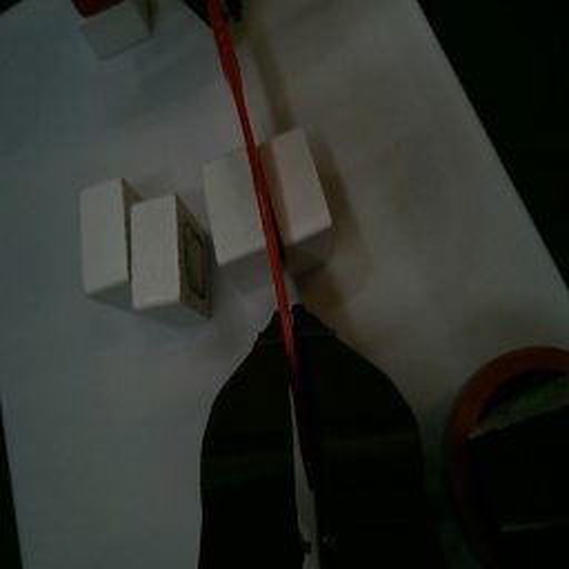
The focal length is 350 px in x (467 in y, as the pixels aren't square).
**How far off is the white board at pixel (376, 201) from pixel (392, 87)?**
Roughly 1.7 in.

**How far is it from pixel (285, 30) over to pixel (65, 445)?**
approx 7.2 in

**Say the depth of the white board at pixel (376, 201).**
It's 6.2 in away.

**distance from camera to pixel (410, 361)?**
5.8 in or so.

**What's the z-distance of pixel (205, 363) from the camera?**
Maybe 6.2 in.

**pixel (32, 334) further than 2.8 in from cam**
yes

